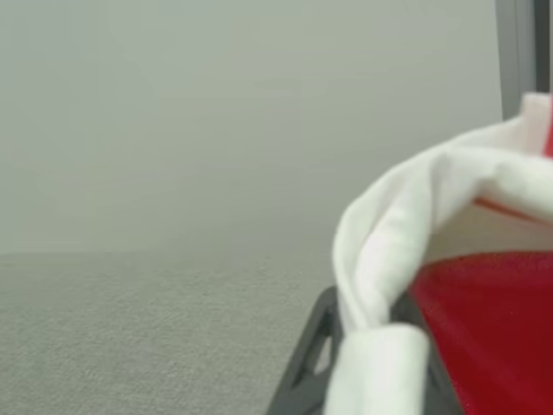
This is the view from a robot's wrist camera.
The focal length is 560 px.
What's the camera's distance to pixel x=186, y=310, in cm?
Somewhere near 37.5 cm.
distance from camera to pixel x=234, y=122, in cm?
It's about 73.9 cm away.
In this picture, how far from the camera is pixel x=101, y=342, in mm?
361 mm.
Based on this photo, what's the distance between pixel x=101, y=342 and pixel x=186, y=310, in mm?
Around 54 mm, point to point.
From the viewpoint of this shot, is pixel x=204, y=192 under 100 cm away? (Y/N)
Y
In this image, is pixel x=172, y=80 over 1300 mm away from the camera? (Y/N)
N
